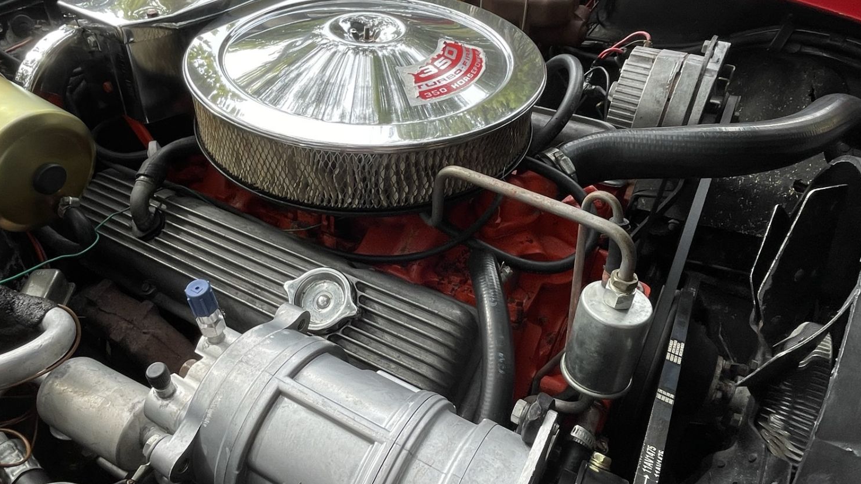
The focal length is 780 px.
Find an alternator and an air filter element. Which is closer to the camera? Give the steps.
Alternator: at (665, 86), depth ≈ 89.5 cm
Air filter element: at (363, 95), depth ≈ 74.1 cm
Comparison: 74.1 < 89.5
Closer: air filter element
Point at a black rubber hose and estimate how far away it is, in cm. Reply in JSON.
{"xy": [728, 144], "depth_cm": 77.3}
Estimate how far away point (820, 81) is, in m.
1.051
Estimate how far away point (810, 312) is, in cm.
75.6
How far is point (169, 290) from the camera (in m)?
0.825
